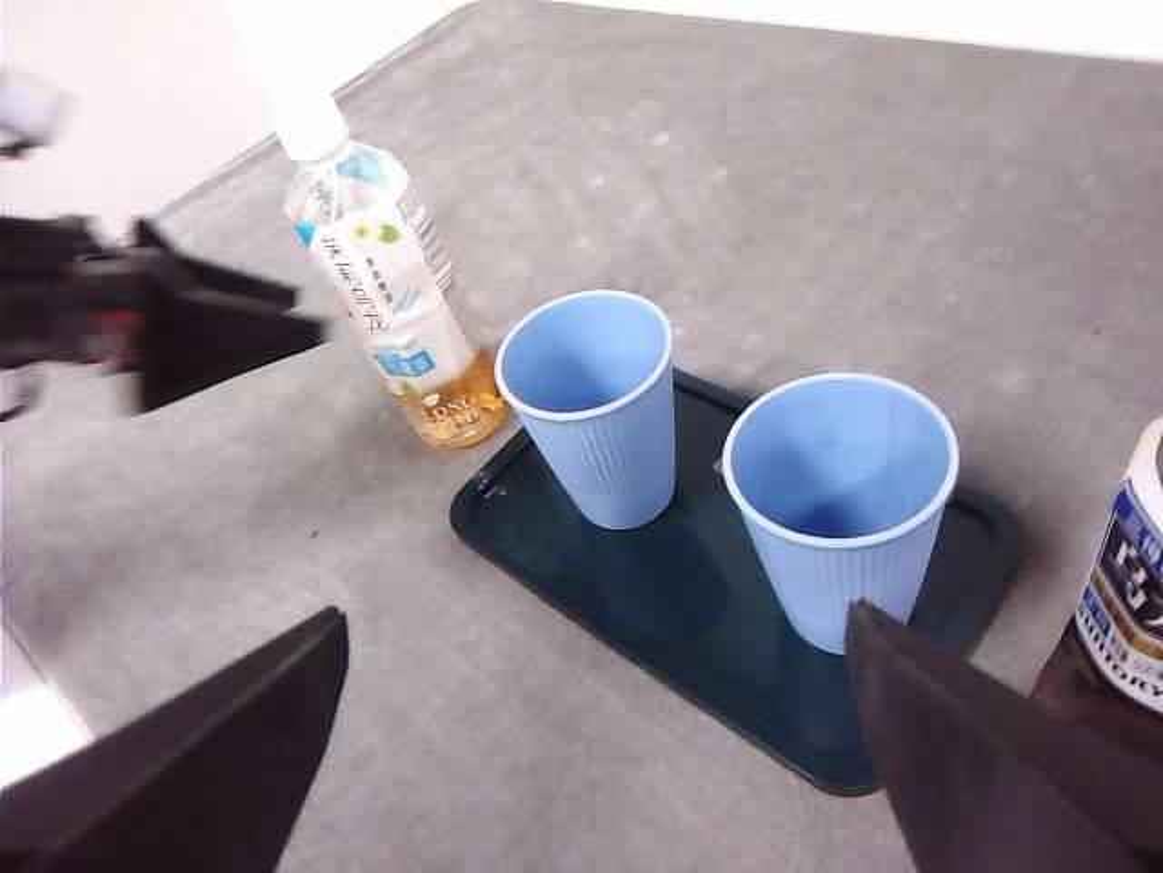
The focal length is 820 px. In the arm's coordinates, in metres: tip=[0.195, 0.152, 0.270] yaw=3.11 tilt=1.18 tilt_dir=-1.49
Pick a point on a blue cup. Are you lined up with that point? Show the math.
Blue cup: pixel (584, 364)
Spot straight below the gripper: below the picture
Error right in the picture ≈ -0.050 m
Error up in the picture ≈ 0.262 m
Picture right, in the arm's axes = (cos(yaw), sin(yaw)) = (cos(3.11), sin(3.11)) = (-1.000, 0.032)
Picture up, in the arm's axes = (-sin(yaw), cos(yaw)) = (-0.032, -1.000)
Move = error right × picture right + error up × picture up = -0.050 × (-1.000, 0.032) + 0.262 × (-0.032, -1.000) = (0.042, -0.264) m
Goal = tip + move = (0.195, 0.152) + (0.042, -0.264) = (0.237, -0.112) m
Length of the move = √(0.042² + (-0.264)²) = 0.267 m
Lined up (within 0.02 m)? 0.267 ≥ 0.02, so no
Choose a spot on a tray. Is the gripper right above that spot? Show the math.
Tray: pixel (676, 592)
Spot straight below the gripper: below the picture
Error right in the picture ≈ -0.024 m
Error up in the picture ≈ 0.169 m
Picture right, in the arm's axes = (cos(yaw), sin(yaw)) = (cos(3.11), sin(3.11)) = (-1.000, 0.032)
Picture up, in the arm's axes = (-sin(yaw), cos(yaw)) = (-0.032, -1.000)
Move = error right × picture right + error up × picture up = -0.024 × (-1.000, 0.032) + 0.169 × (-0.032, -1.000) = (0.019, -0.170) m
Goal = tip + move = (0.195, 0.152) + (0.019, -0.170) = (0.214, -0.018) m
Length of the move = √(0.019² + (-0.170)²) = 0.171 m
Lined up (within 0.02 m)? 0.171 ≥ 0.02, so no
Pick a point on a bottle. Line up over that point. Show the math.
Bottle: pixel (360, 219)
Spot straight below the gripper: below the picture
Error right in the picture ≈ -0.132 m
Error up in the picture ≈ 0.278 m
Picture right, in the arm's axes = (cos(yaw), sin(yaw)) = (cos(3.11), sin(3.11)) = (-1.000, 0.032)
Picture up, in the arm's axes = (-sin(yaw), cos(yaw)) = (-0.032, -1.000)
Move = error right × picture right + error up × picture up = -0.132 × (-1.000, 0.032) + 0.278 × (-0.032, -1.000) = (0.123, -0.282) m
Goal = tip + move = (0.195, 0.152) + (0.123, -0.282) = (0.318, -0.130) m
Length of the move = √(0.123² + (-0.282)²) = 0.308 m
Lined up before the move (within 0.02 m)? 0.308 ≥ 0.02, so no
